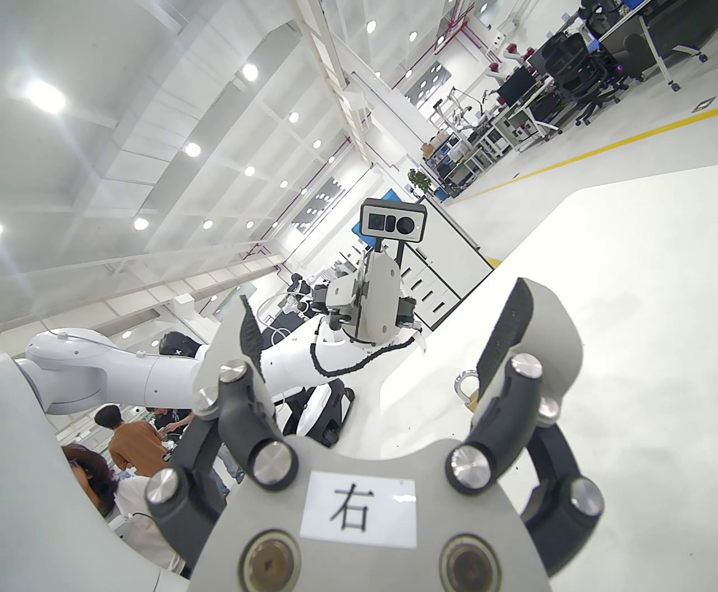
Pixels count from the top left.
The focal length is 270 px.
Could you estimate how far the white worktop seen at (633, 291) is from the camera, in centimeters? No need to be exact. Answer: 28
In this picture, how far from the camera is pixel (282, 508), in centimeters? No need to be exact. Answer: 5
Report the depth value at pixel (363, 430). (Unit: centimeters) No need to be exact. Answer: 195
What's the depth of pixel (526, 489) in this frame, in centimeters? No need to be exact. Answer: 24
